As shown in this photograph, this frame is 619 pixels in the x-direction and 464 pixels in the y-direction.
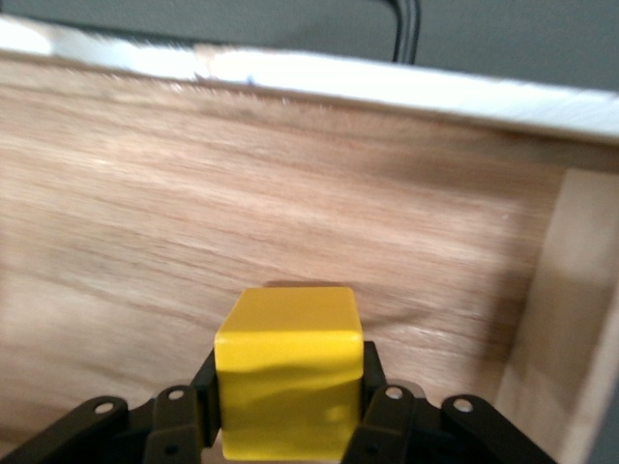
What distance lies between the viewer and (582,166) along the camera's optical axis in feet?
0.375

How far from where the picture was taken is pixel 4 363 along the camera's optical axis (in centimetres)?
21.4

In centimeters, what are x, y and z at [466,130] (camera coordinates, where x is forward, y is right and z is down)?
(11.7, 4.9, -3.3)

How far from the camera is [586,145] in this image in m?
0.108

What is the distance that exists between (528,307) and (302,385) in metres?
0.111

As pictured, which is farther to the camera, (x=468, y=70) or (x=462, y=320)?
(x=468, y=70)

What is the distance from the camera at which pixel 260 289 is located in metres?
0.167

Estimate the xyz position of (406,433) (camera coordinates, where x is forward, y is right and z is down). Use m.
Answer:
(0.093, 0.024, 0.050)

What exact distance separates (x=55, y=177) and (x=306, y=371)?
0.493 feet

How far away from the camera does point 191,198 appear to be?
172mm

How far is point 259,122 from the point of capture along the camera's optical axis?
0.514ft

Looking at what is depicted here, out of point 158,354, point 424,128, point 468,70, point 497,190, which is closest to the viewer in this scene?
point 424,128

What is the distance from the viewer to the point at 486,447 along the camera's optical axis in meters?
0.090

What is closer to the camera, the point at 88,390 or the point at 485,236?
the point at 485,236

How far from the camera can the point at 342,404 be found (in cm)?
12.4

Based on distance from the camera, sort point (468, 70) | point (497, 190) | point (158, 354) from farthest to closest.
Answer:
point (468, 70), point (158, 354), point (497, 190)

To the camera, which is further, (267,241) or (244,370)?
(267,241)

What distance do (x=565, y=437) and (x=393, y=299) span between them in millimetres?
80

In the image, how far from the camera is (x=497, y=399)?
0.182 metres

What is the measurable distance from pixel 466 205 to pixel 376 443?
4.26 inches

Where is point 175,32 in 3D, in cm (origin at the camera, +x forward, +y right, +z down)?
(25.4, -9.4, -13.8)

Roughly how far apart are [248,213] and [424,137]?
84 mm

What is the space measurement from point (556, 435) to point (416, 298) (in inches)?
2.81
